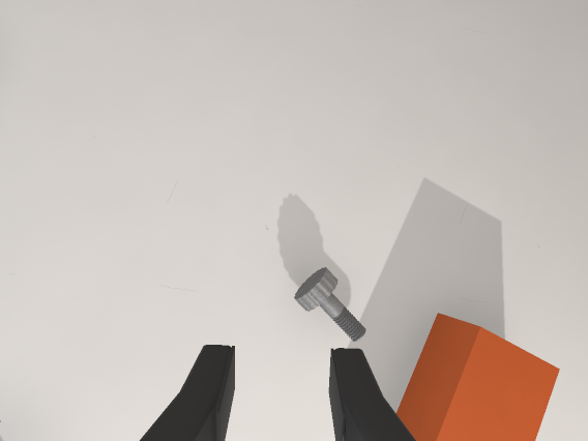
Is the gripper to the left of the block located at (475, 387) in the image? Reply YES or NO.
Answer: YES
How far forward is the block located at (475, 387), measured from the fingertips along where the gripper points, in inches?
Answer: It's 3.6 in.
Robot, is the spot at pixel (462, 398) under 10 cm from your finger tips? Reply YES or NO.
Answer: NO
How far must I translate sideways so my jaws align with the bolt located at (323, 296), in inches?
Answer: About 0.9 in to the right, I think.
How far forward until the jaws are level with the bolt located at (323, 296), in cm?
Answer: Something like 10.9 cm.
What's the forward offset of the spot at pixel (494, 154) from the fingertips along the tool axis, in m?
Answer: Around 0.193 m forward.
